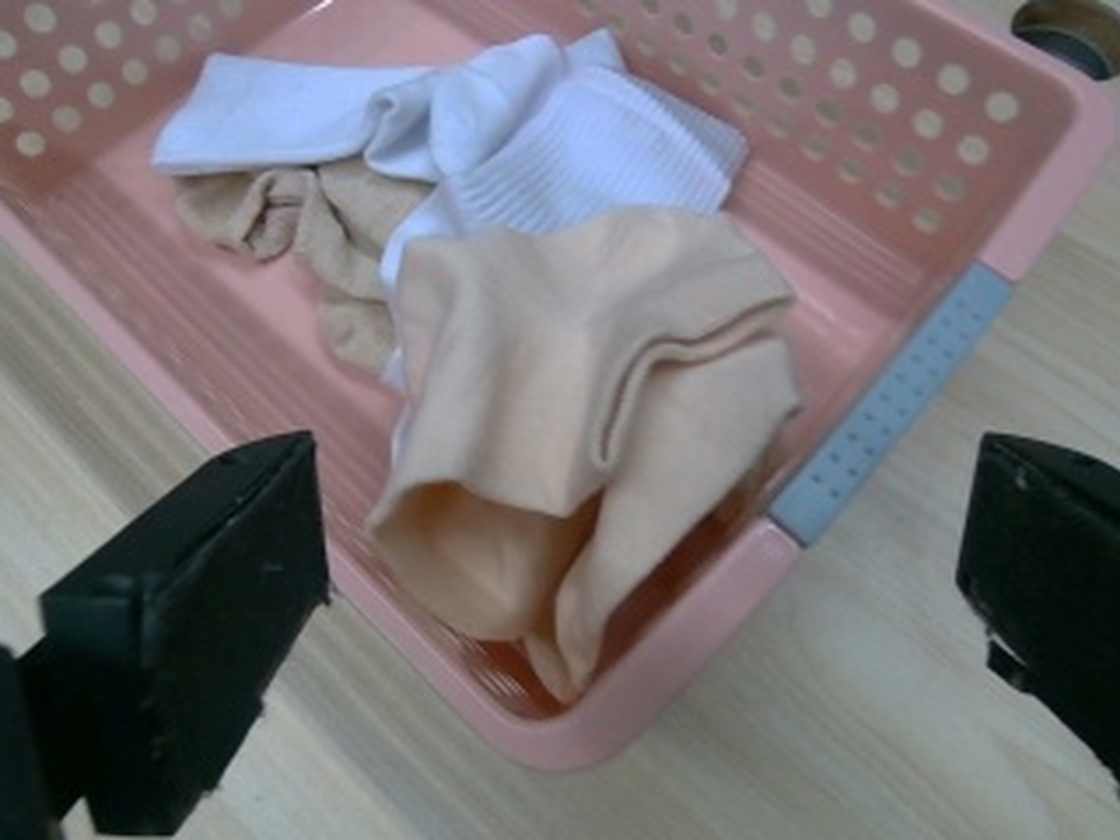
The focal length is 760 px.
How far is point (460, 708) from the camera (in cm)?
13.5
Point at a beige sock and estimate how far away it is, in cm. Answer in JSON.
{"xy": [558, 323], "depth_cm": 18.3}
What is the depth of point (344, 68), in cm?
29.8
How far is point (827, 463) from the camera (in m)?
0.152
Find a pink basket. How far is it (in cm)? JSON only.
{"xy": [929, 134], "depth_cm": 22.4}
